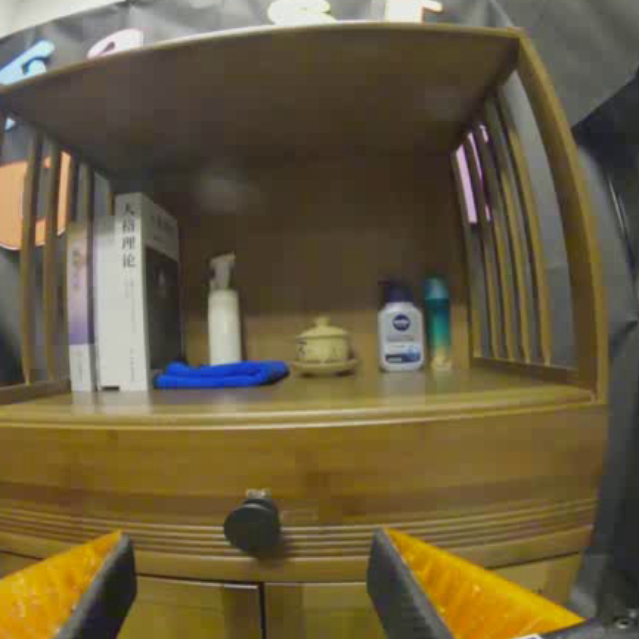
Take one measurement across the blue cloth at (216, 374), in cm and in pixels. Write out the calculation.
Physical size ≈ 15.8 cm
Edge pixels: (158, 374), (285, 374)
Size in the image = 285 - 158 = 127 px
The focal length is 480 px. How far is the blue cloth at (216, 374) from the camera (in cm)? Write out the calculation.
Depth = focal length × physical size / size in the image = 480 × 15.8 / 127 = 59.7 cm
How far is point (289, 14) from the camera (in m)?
1.08
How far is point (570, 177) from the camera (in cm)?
30.7
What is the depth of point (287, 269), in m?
0.69
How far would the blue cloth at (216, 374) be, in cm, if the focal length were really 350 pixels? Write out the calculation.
Depth = focal length × physical size / size in the image = 350 × 15.8 / 127 = 43.5 cm
